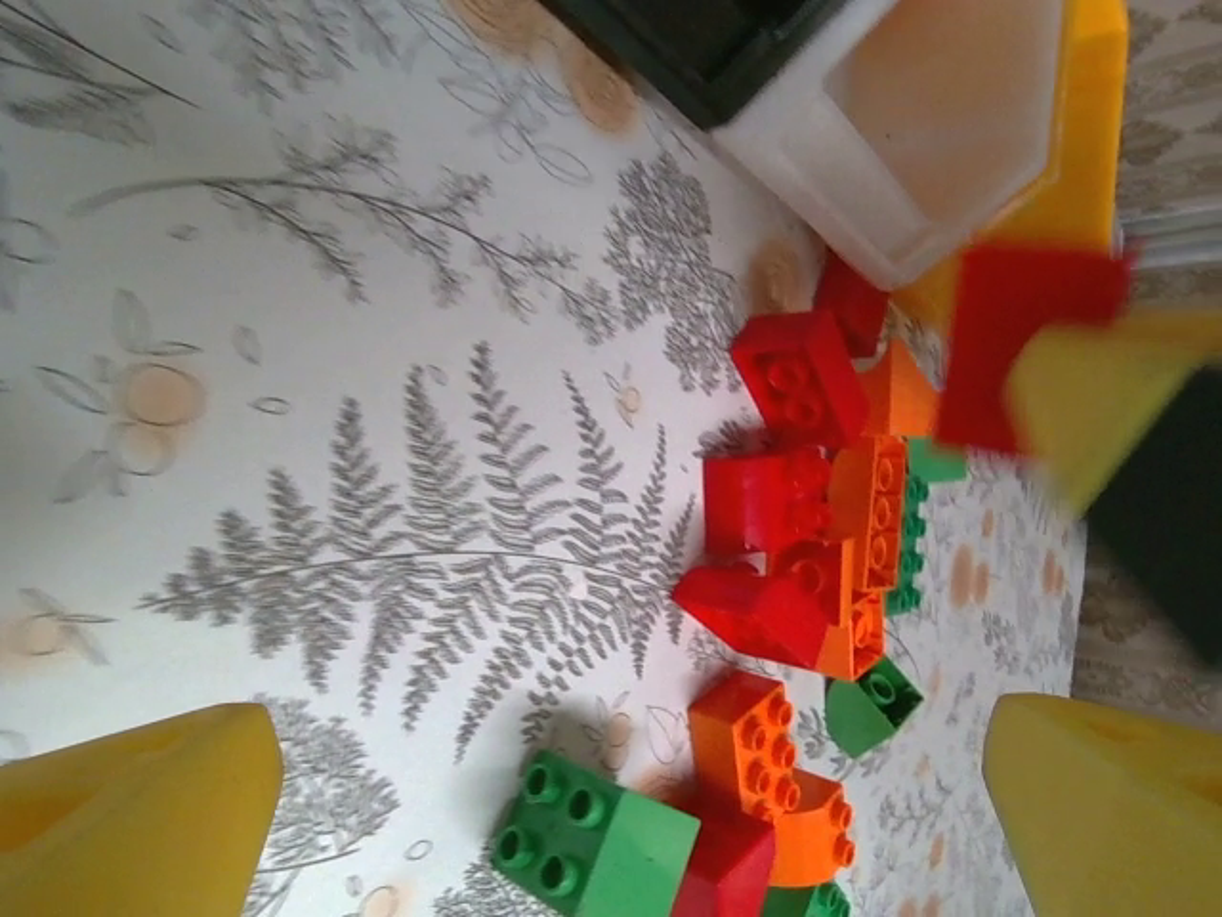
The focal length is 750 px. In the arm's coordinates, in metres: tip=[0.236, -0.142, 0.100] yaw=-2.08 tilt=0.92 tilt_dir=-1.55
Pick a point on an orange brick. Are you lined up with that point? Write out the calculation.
Orange brick: at (902, 396)
Where the gripper would land if lowered vertically: (307, 621)
Gap right in the picture ~ 0.224 m
Gap up in the picture ~ 0.050 m
Picture right, in the arm's axes = (cos(yaw), sin(yaw)) = (cos(-2.08), sin(-2.08)) = (-0.487, -0.873)
Picture up, in the arm's axes = (-sin(yaw), cos(yaw)) = (0.873, -0.487)
Move = gap right * picture right + gap up * picture up = 0.224 * (-0.487, -0.873) + 0.050 * (0.873, -0.487) = (-0.065, -0.220) m
Goal = tip + move = (0.236, -0.142) + (-0.065, -0.220) = (0.171, -0.362) m
Distance to move = sqrt((-0.065)**2 + (-0.220)**2) = 0.229 m
Lined up (within 0.02 m)? 0.229 >= 0.02, so no
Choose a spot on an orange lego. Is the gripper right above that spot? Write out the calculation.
Orange lego: at (745, 753)
Where the gripper would land if lowered vertically: (307, 621)
Gap right in the picture ~ 0.136 m
Gap up in the picture ~ -0.069 m
Picture right, in the arm's axes = (cos(yaw), sin(yaw)) = (cos(-2.08), sin(-2.08)) = (-0.487, -0.873)
Picture up, in the arm's axes = (-sin(yaw), cos(yaw)) = (0.873, -0.487)
Move = gap right * picture right + gap up * picture up = 0.136 * (-0.487, -0.873) + (-0.069) * (0.873, -0.487) = (-0.126, -0.085) m
Goal = tip + move = (0.236, -0.142) + (-0.126, -0.085) = (0.110, -0.227) m
Distance to move = sqrt((-0.126)**2 + (-0.085)**2) = 0.152 m
Lined up (within 0.02 m)? 0.152 >= 0.02, so no
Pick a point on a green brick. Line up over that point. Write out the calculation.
Green brick: at (867, 707)
Where the gripper would land if lowered vertically: (307, 621)
Gap right in the picture ~ 0.225 m
Gap up in the picture ~ -0.078 m
Picture right, in the arm's axes = (cos(yaw), sin(yaw)) = (cos(-2.08), sin(-2.08)) = (-0.487, -0.873)
Picture up, in the arm's axes = (-sin(yaw), cos(yaw)) = (0.873, -0.487)
Move = gap right * picture right + gap up * picture up = 0.225 * (-0.487, -0.873) + (-0.078) * (0.873, -0.487) = (-0.178, -0.158) m
Goal = tip + move = (0.236, -0.142) + (-0.178, -0.158) = (0.058, -0.300) m
Distance to move = sqrt((-0.178)**2 + (-0.158)**2) = 0.238 m
Lined up before moving (within 0.02 m)? 0.238 >= 0.02, so no
